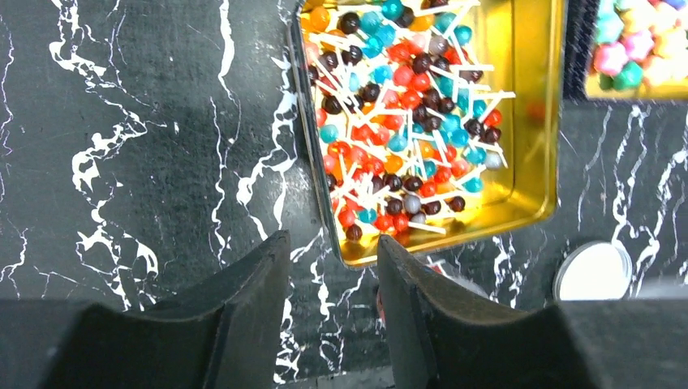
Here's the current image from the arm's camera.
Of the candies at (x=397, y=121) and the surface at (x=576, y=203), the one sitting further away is the surface at (x=576, y=203).
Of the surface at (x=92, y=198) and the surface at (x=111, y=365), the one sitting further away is the surface at (x=92, y=198).
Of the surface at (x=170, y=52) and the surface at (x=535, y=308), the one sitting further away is the surface at (x=535, y=308).
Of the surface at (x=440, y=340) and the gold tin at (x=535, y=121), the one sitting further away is the gold tin at (x=535, y=121).
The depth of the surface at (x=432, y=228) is 27.3 centimeters.
